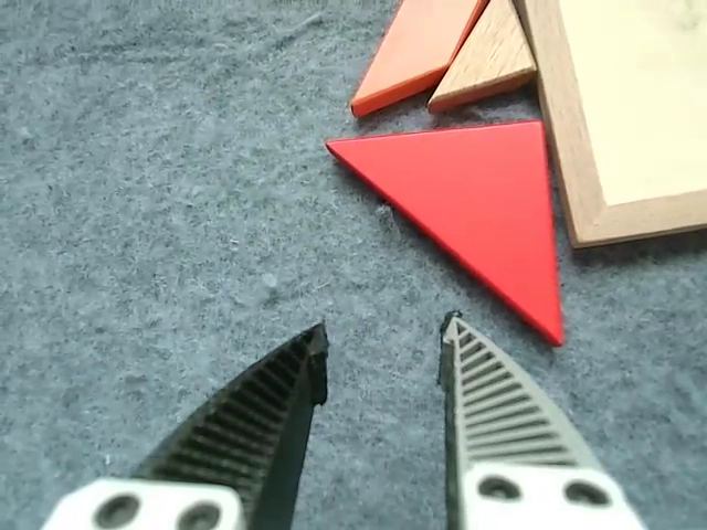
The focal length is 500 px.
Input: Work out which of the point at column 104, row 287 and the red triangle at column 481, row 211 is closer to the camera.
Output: The red triangle at column 481, row 211.
